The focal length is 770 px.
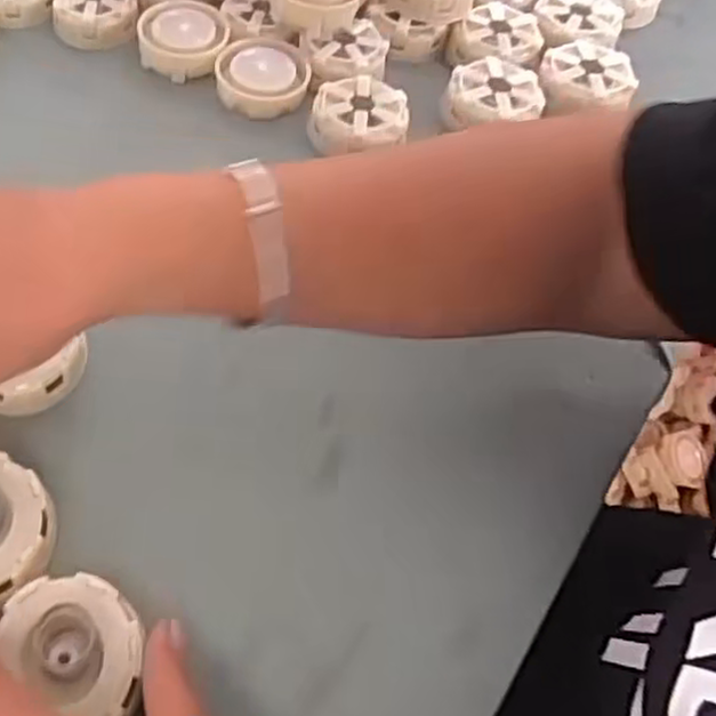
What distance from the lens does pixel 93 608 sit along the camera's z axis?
1.020ft

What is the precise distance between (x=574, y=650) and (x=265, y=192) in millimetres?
240

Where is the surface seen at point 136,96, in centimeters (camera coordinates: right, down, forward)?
(-15.4, -18.3, 49.5)

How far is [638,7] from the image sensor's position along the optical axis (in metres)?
0.57

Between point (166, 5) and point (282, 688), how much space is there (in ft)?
1.36

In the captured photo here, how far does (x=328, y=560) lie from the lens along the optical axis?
37.2 cm

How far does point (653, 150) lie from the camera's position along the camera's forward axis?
32.5cm

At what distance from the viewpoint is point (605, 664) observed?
14.36 inches

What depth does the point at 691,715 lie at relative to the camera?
274 mm

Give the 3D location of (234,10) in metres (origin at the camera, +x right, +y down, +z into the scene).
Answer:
(-0.085, -0.244, 0.500)

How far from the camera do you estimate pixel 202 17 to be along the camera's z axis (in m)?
0.49

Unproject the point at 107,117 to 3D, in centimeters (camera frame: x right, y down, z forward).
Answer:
(-17.5, -16.8, 49.4)

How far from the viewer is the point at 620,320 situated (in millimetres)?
360

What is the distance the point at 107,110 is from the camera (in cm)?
49.5
